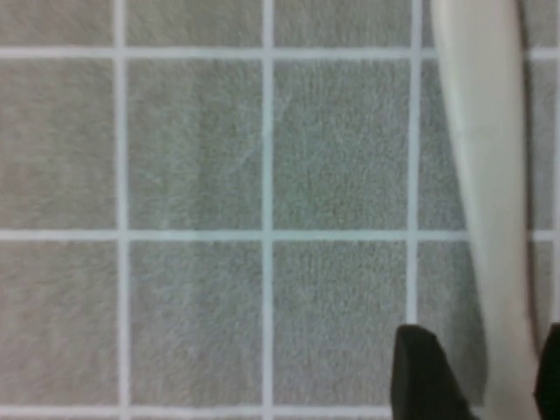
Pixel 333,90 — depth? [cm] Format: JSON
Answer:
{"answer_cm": 14.1}
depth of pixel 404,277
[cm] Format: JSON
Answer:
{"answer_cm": 14.5}
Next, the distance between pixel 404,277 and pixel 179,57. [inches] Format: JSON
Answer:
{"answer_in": 3.3}
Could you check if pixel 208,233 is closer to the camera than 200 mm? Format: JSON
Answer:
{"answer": true}
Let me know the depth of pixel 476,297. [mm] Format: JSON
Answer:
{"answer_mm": 150}
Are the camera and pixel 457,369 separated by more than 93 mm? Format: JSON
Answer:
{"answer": true}
